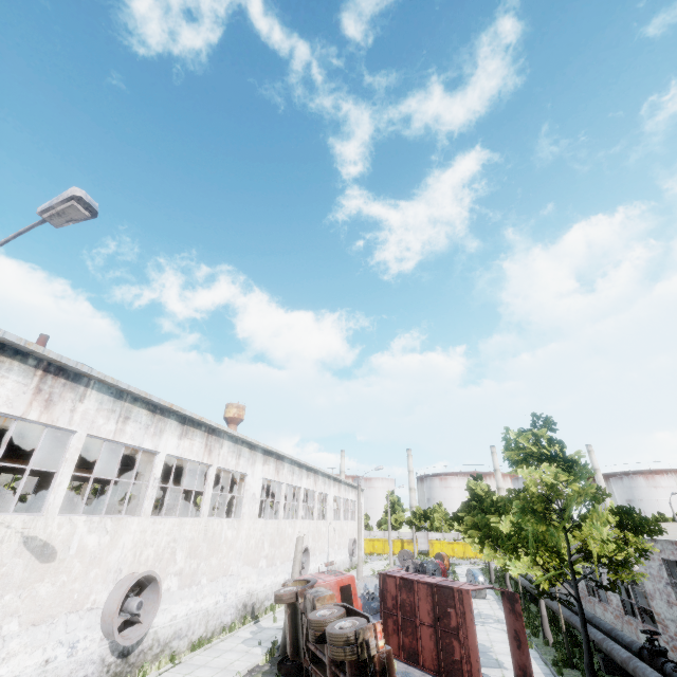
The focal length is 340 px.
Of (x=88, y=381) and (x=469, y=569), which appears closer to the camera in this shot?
(x=88, y=381)

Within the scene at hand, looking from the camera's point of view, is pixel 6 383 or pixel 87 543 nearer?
pixel 6 383

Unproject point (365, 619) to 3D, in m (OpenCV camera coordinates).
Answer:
(0.83, 8.60, 10.37)

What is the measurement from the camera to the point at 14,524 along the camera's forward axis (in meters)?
9.87

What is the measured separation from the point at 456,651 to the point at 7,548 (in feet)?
51.5

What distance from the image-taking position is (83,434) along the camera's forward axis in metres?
12.1

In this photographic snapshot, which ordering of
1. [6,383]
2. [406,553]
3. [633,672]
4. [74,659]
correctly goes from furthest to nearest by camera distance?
1. [406,553]
2. [633,672]
3. [74,659]
4. [6,383]

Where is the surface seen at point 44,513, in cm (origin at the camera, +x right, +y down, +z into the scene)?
(-931, 555, 1073)

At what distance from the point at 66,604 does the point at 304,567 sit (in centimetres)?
2106

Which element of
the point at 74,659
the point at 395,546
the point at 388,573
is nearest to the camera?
the point at 74,659

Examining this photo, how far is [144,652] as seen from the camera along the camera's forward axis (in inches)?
531

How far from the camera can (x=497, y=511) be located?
69.8 feet

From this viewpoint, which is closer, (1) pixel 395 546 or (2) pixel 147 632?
(2) pixel 147 632

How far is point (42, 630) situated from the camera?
1026 centimetres

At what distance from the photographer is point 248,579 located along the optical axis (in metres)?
20.9

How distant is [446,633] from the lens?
538 inches

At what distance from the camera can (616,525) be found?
1317 centimetres

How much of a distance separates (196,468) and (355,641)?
1552cm

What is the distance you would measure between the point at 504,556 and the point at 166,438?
20.0 metres

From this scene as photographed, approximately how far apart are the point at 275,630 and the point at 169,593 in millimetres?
7305

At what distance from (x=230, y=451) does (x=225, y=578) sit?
6.73 m

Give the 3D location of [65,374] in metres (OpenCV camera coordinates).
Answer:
(-9.45, 1.26, 11.70)

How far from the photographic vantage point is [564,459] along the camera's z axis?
13914 millimetres
